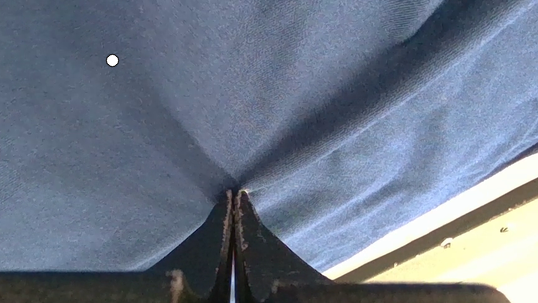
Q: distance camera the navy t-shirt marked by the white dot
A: 0.097m.
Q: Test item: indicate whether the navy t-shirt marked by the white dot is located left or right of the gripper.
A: Left.
